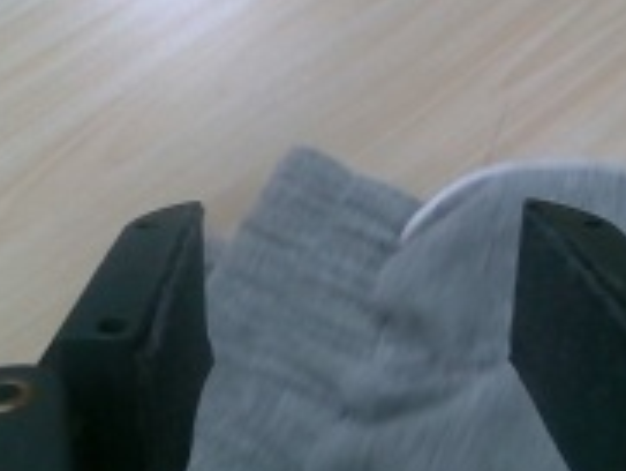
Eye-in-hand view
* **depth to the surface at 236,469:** 202 millimetres.
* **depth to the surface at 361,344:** 215 millimetres.
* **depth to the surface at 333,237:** 233 millimetres.
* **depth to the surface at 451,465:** 197 millimetres.
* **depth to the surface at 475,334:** 213 millimetres.
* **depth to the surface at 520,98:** 252 millimetres.
